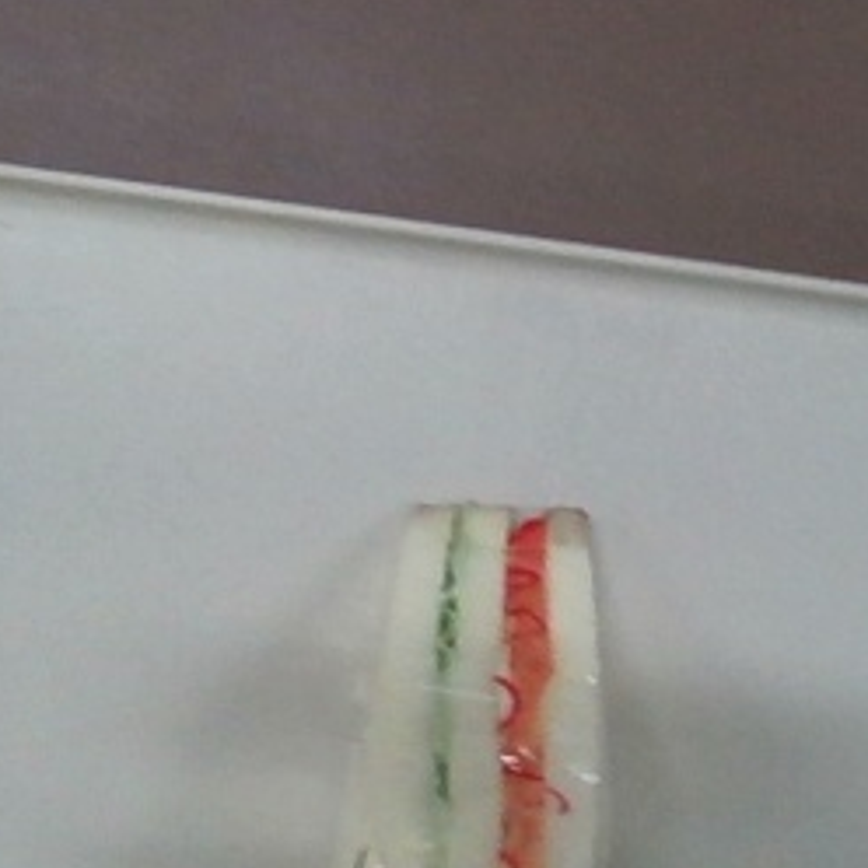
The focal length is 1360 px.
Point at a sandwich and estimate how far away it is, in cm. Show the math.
Pixel: (477, 813)
Endpoints: (343, 784), (607, 821)
Size in the image = √((607 − 343)² + (821 − 784)²) = 267 px
Real size ≈ 6.1 cm
Distance from the camera = focal length × real size / size in the image = 1360 × 6.1 / 267 = 31.1 cm
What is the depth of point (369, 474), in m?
0.361
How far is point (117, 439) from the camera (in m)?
0.359
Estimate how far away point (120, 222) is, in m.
0.354
